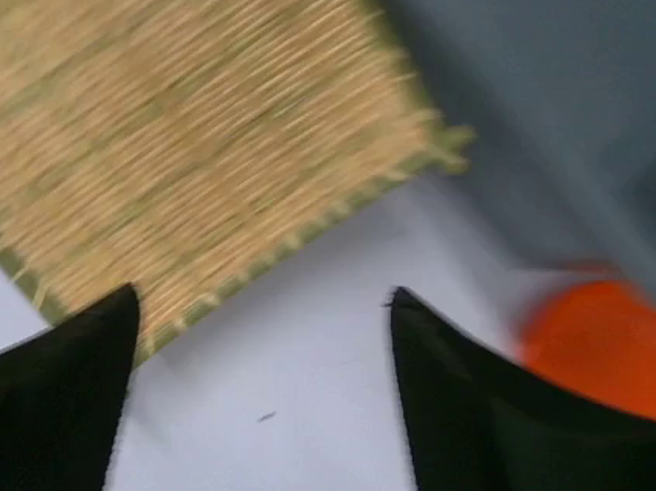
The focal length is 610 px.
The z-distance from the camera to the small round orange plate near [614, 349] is 41.1 cm.
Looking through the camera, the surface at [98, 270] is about 25.8 cm away.
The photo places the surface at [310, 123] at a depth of 26.4 cm.
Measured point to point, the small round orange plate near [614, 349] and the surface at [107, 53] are 35.7 cm apart.
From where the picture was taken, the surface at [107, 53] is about 24.2 cm away.
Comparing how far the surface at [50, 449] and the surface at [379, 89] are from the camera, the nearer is the surface at [50, 449].
